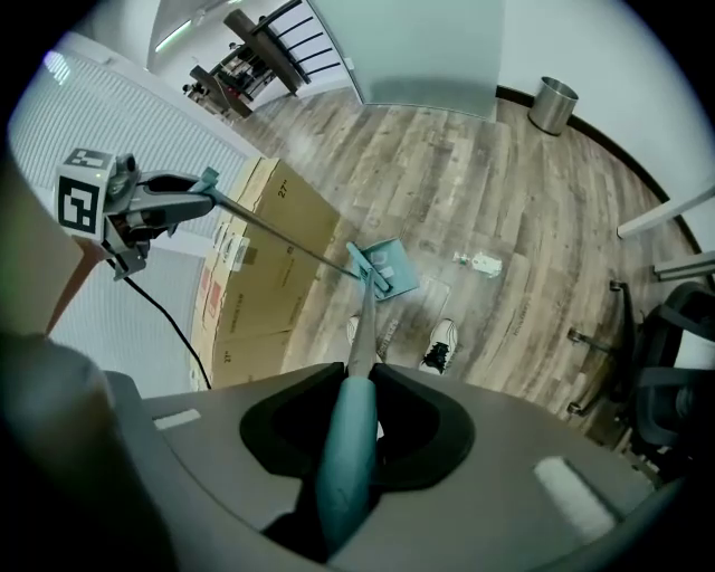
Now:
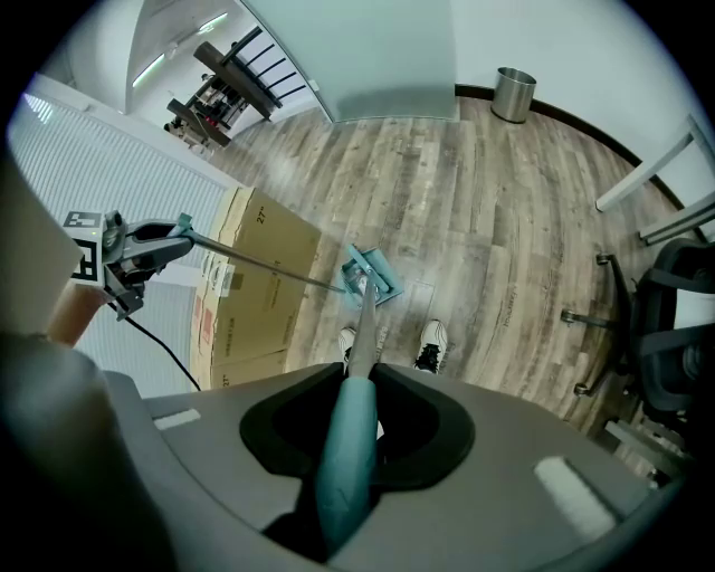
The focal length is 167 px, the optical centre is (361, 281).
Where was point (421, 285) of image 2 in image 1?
[438, 282]
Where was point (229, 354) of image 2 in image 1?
[234, 330]
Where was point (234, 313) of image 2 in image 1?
[243, 288]
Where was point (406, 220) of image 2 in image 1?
[430, 214]
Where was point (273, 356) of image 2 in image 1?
[277, 336]
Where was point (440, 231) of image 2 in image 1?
[464, 231]
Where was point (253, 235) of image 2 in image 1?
[272, 208]
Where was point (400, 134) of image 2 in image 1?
[433, 126]
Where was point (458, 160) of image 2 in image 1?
[490, 161]
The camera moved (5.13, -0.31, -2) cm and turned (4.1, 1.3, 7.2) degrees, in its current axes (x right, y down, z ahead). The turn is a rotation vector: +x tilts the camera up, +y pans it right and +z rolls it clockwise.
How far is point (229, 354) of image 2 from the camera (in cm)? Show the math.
In image 1: (234, 330)
Lens distortion: too large to triangulate
Estimated depth: about 53.6 cm
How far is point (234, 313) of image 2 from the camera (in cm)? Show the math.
In image 1: (243, 288)
Lens distortion: too large to triangulate
Estimated depth: about 53.5 cm
